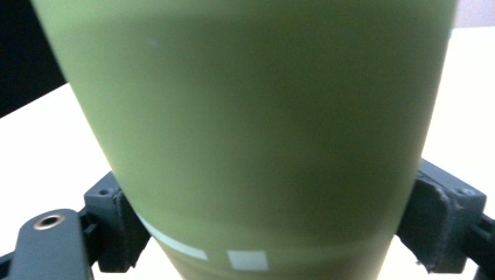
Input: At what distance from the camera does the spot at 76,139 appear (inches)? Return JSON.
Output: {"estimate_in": 14}
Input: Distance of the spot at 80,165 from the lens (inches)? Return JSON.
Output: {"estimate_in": 12}
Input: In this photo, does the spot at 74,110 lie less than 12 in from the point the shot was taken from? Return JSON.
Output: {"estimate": false}
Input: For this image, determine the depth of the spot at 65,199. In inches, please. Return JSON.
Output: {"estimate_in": 10}
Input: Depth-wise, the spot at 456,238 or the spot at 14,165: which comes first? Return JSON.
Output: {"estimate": "spot at 456,238"}
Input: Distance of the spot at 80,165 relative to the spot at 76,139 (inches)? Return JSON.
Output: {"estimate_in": 3}
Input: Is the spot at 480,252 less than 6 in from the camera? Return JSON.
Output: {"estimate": true}
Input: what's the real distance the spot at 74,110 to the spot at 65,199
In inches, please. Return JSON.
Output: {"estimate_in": 9}
